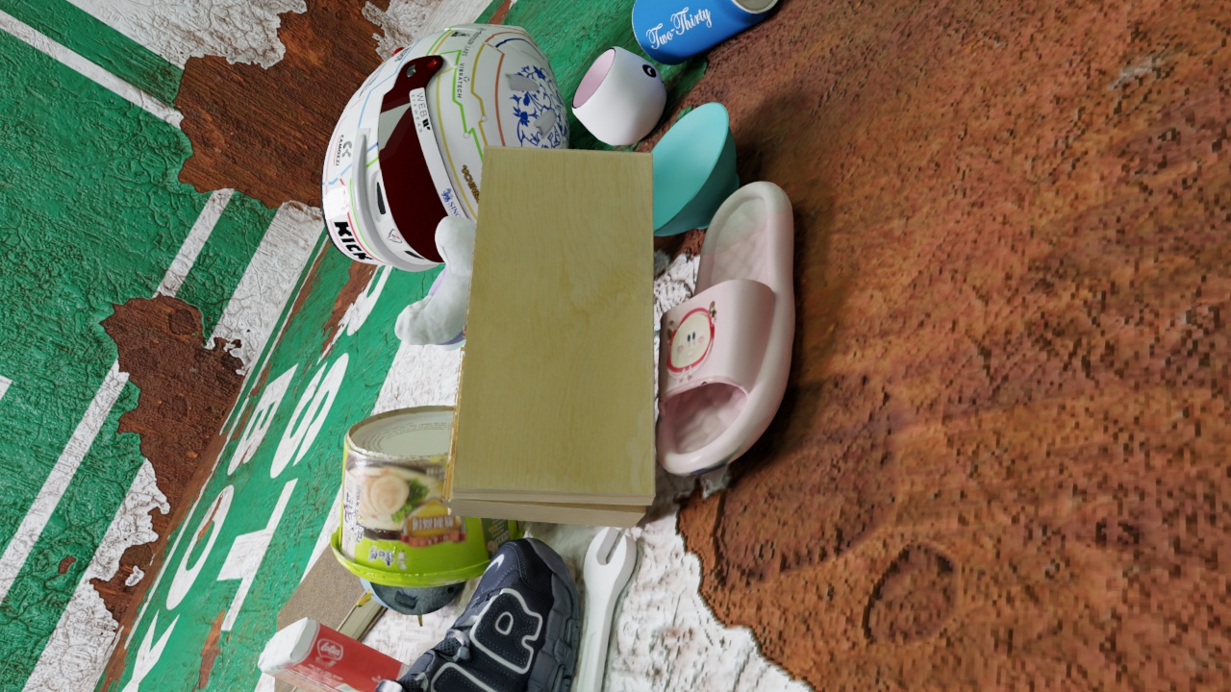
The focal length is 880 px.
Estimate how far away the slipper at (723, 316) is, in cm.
56.8
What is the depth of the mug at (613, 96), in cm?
90.0
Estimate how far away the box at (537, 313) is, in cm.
59.1
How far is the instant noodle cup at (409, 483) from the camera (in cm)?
66.9
